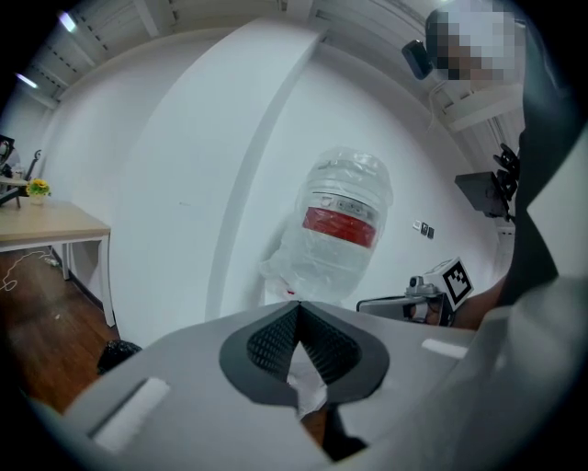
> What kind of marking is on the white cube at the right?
It has a black and white square marker pattern, like a fiducial tag.
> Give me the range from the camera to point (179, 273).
39.5 cm from the camera.
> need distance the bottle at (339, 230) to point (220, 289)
Best guess: 46.9 cm.
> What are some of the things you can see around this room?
Large clear bottle, table, yellow flowers, gripper, white walls
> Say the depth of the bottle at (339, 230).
It's roughly 34.0 cm from the lens.
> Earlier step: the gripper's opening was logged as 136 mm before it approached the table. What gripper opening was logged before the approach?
The gripper opening was logged as 136 mm.
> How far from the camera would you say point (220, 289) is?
I'd say 46.6 cm.
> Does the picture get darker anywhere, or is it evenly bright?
The middle is bright, but the corners fade to black around the round fisheye view.
